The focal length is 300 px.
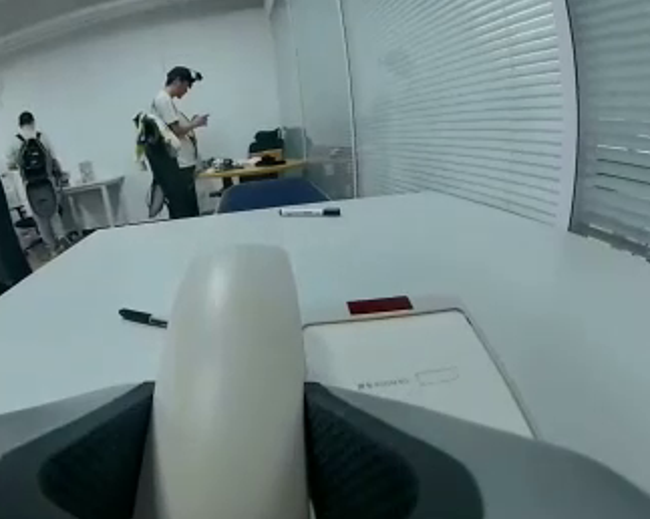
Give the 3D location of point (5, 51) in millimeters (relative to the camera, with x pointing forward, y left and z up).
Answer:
(1864, 3748, 2647)

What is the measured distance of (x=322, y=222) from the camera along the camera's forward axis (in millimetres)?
648

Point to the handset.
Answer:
(236,340)

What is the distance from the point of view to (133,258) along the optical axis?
473 millimetres

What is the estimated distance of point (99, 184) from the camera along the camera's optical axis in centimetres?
281.6

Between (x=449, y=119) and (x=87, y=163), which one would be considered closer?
(x=449, y=119)

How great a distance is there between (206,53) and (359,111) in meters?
2.889

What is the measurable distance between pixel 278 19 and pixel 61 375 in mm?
3415

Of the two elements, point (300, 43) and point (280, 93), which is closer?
point (300, 43)

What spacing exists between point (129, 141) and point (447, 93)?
3787 millimetres

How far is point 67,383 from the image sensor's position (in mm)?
185

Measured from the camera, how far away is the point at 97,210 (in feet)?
10.708

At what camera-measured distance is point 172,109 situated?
1.957 meters

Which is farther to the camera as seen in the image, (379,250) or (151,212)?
(151,212)

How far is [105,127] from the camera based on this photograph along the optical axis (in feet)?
9.672

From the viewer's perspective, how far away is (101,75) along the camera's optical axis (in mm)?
2682

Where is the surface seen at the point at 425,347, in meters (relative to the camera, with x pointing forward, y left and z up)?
(0.164, -0.054, -0.046)
